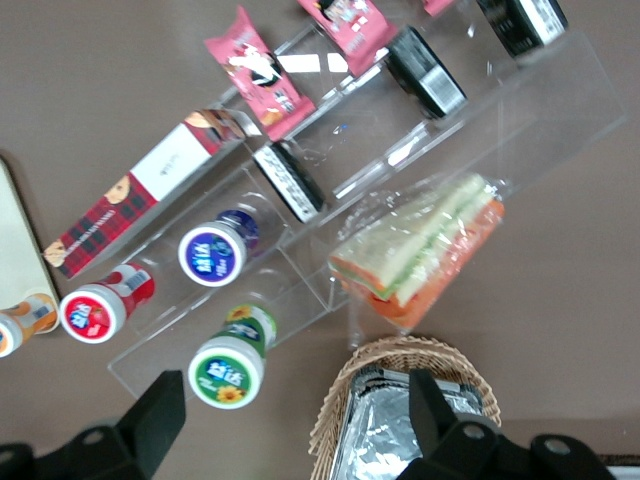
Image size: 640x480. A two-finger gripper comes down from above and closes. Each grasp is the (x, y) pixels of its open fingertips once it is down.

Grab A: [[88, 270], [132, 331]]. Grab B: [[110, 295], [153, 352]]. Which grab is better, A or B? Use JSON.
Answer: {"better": "A", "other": "finger_hits_object"}

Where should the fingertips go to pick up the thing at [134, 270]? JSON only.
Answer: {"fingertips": [[82, 274], [131, 333]]}

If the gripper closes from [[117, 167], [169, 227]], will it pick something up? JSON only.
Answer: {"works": true}

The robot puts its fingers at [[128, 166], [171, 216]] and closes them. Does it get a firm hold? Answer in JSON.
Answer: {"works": true}

